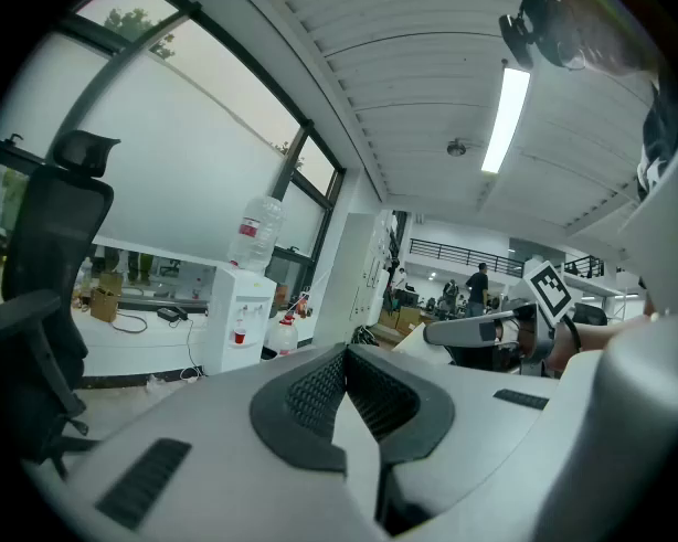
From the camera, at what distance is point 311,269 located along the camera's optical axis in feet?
7.675

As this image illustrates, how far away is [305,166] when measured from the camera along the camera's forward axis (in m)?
1.835

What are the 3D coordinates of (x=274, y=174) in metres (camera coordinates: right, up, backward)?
(-0.666, 0.982, -1.507)

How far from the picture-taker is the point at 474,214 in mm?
2516

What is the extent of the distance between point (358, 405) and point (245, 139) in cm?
181.4

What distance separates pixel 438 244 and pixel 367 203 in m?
5.638

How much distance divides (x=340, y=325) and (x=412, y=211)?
263.8cm

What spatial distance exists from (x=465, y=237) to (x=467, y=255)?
81.5cm

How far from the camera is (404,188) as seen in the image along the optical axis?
114.57 inches

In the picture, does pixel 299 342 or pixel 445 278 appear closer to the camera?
pixel 299 342

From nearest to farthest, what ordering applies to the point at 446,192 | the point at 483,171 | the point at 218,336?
1. the point at 218,336
2. the point at 483,171
3. the point at 446,192

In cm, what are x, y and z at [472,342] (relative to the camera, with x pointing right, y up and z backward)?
(14.2, -7.8, -14.2)

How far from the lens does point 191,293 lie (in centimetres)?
124.5

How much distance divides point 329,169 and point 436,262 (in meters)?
6.366

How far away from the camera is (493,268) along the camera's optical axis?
563.1cm

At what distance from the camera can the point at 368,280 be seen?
227.3 cm

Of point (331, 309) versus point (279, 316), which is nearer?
point (279, 316)

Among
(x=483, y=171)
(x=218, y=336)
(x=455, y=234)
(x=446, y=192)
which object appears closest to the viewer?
(x=218, y=336)

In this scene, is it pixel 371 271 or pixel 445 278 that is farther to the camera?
pixel 445 278

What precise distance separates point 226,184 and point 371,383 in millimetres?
1624

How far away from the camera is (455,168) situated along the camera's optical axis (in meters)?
1.929

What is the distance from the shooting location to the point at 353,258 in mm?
2115

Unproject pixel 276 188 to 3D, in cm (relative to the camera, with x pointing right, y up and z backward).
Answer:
(-63.4, 83.5, -152.7)
